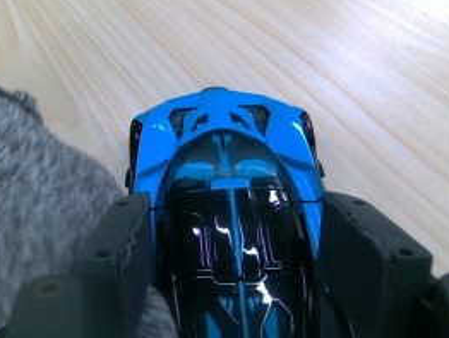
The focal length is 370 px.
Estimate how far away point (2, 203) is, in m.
0.093
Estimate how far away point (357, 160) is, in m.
0.153
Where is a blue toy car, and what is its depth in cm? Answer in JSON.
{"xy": [227, 170], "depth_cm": 11.1}
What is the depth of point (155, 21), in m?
0.207
